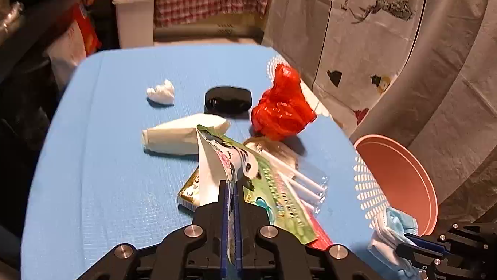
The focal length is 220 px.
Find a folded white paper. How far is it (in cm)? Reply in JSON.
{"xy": [184, 133], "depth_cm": 24.7}
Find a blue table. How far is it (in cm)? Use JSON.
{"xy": [104, 185], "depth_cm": 21.9}
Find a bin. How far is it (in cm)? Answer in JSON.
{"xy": [403, 181], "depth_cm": 40.8}
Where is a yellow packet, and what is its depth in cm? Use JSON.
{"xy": [191, 189], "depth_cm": 21.1}
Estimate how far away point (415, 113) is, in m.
0.414
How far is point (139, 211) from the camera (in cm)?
20.8
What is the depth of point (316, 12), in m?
0.711
